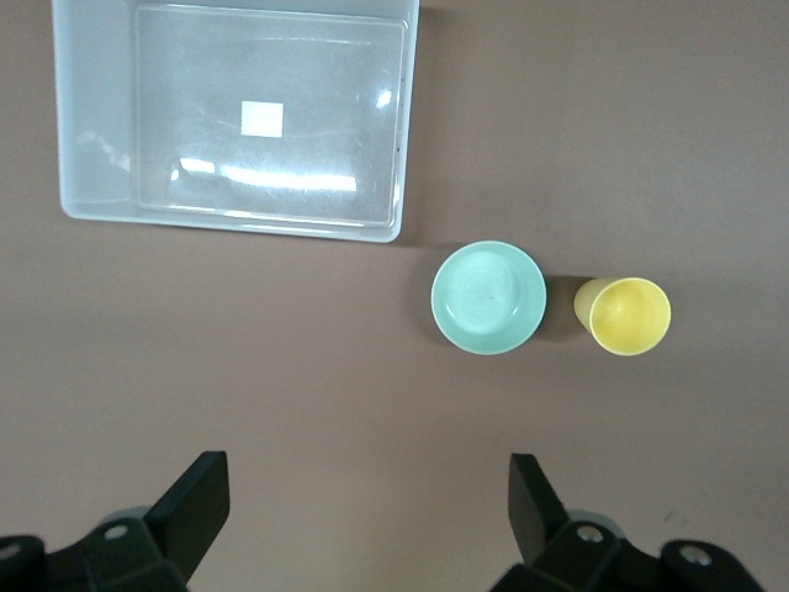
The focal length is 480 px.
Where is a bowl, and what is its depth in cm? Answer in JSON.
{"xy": [488, 296], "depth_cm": 54.2}
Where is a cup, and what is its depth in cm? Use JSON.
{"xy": [629, 316], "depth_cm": 50.9}
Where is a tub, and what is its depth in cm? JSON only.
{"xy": [307, 125], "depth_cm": 51.8}
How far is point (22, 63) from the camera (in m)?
0.518
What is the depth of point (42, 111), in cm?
52.6
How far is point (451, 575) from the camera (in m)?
0.604
